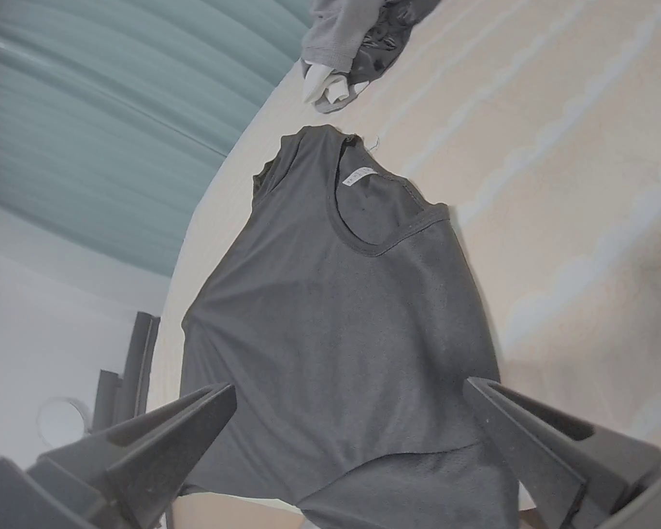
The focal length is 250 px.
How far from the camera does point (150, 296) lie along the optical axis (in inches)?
89.04

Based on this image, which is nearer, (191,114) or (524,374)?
(524,374)

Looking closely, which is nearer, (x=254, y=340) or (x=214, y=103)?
(x=254, y=340)

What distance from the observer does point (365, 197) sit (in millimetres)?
227

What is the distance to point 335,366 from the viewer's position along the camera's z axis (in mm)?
187

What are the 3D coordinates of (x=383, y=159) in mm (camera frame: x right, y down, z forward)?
(52, -105, 235)

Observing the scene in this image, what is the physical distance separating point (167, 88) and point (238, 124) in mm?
516

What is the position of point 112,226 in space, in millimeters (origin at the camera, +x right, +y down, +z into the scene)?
(-1974, -333, 1827)

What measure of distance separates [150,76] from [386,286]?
6.053ft

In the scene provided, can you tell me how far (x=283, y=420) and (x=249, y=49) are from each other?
1705 mm

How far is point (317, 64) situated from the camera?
0.31 metres

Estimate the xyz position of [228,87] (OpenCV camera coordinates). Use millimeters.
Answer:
(-632, -1070, 1272)

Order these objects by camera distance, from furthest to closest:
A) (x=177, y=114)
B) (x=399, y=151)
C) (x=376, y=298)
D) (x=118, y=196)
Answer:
(x=118, y=196)
(x=177, y=114)
(x=399, y=151)
(x=376, y=298)

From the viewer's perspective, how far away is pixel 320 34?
0.28m

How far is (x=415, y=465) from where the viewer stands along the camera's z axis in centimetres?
10.9

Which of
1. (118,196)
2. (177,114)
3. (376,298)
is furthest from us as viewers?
(118,196)

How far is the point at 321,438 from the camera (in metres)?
0.17

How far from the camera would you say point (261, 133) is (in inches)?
30.33

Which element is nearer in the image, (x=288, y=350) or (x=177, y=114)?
(x=288, y=350)

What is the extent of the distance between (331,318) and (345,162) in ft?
0.56

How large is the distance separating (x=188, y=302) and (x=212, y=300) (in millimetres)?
295

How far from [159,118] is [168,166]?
36.9 cm

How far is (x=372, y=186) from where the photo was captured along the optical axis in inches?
8.73
